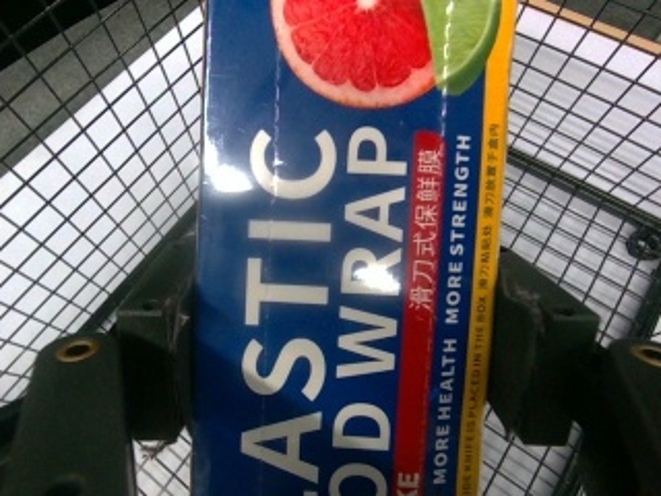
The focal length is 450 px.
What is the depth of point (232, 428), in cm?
6.9
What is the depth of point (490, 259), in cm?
6.9
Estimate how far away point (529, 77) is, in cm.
25.9
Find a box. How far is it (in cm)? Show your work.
Position in the image: (354, 125)
Endpoints: (198, 242), (497, 253)
Span in the image = sqrt((497 - 198)^2 + (253 - 242)^2) = 299 px
Actual span: about 4.6 cm
Depth = focal length * actual span / span in the image = 450 * 4.6 / 299 = 6.9 cm
